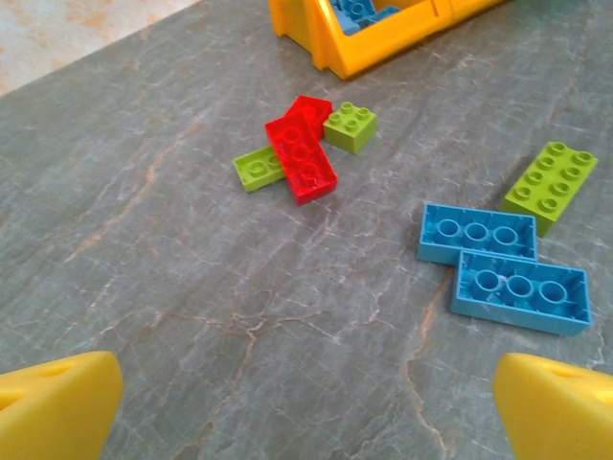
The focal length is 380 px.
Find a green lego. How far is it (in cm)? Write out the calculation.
Pixel: (551, 182)
Edges: (527, 168), (571, 200)
Apparent size = sqrt((571 - 527)**2 + (200 - 168)**2) = 54 px
True size ~ 3.3 cm
Distance from the camera = focal length * true size / apparent size = 380 * 3.3 / 54 = 23.2 cm
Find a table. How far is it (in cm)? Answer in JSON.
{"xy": [192, 288], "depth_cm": 26.0}
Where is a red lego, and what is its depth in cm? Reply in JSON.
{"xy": [302, 158], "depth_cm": 28.3}
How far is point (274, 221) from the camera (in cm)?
28.2
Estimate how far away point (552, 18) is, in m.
0.373
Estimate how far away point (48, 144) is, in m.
0.387
